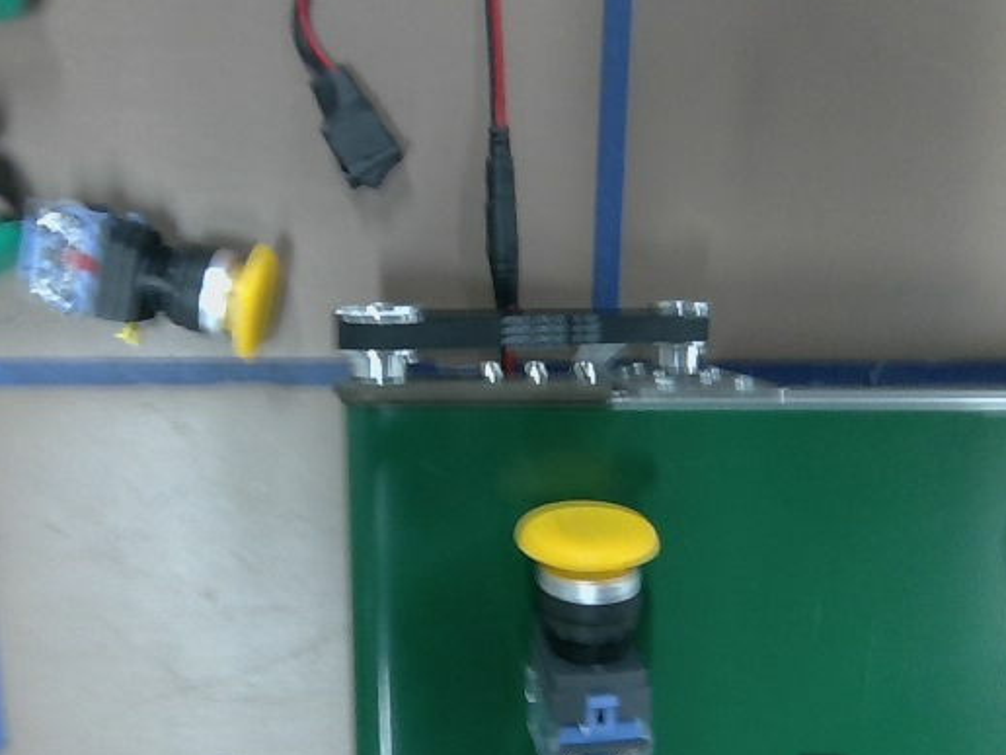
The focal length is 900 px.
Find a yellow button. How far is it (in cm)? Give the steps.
Location: (580, 539)
Edges: (515, 539), (657, 539)
Apparent size = 657 − 515 = 142 px
Physical size ≈ 4.1 cm
Distance = focal length × physical size / apparent size = 900 × 4.1 / 142 = 26.0 cm
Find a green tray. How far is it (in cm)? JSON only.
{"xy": [852, 580], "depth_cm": 28.8}
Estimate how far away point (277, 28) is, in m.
0.304
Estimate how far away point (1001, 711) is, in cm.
30.0
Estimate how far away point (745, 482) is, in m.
0.277
